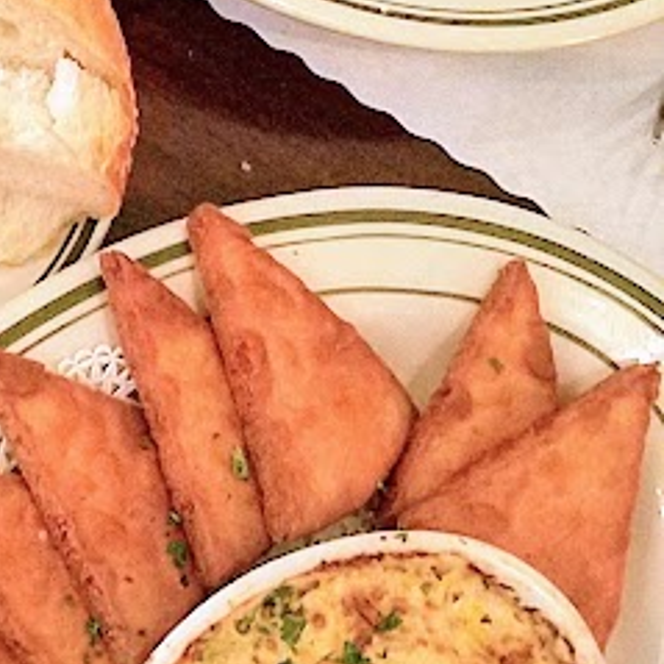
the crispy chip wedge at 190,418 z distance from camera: 80.0 cm
